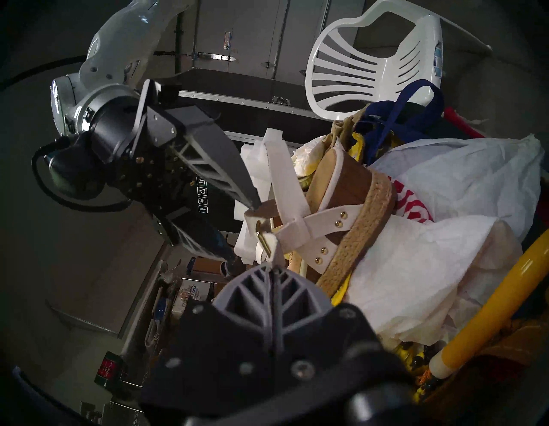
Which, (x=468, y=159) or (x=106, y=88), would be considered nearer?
(x=468, y=159)

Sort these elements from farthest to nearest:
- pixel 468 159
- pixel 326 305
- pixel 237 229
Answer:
pixel 237 229, pixel 468 159, pixel 326 305

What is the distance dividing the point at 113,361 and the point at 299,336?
2263mm

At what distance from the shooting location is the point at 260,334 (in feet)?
0.207

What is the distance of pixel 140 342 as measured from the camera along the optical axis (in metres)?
1.818

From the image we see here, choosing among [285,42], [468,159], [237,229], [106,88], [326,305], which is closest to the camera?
[326,305]

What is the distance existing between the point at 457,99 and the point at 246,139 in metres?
1.160

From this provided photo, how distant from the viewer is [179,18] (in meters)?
2.158

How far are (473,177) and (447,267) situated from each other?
79mm

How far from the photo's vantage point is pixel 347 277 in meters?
0.181

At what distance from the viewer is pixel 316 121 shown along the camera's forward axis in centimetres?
113.9

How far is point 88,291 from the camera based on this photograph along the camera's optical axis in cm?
216.8

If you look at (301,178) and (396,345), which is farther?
(301,178)

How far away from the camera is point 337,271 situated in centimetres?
17.7

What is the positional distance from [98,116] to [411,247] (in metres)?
0.262

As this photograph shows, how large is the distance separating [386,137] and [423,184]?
0.324 ft

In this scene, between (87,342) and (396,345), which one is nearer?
(396,345)

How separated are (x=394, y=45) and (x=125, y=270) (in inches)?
153.93

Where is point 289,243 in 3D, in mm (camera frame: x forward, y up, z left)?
(150, -24, -12)

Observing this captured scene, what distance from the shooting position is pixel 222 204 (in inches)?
60.43

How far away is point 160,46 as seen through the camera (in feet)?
7.404

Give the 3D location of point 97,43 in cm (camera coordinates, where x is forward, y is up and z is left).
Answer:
(15.7, 17.3, 18.2)

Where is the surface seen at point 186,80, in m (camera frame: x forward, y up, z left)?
(1.216, 0.825, 0.548)
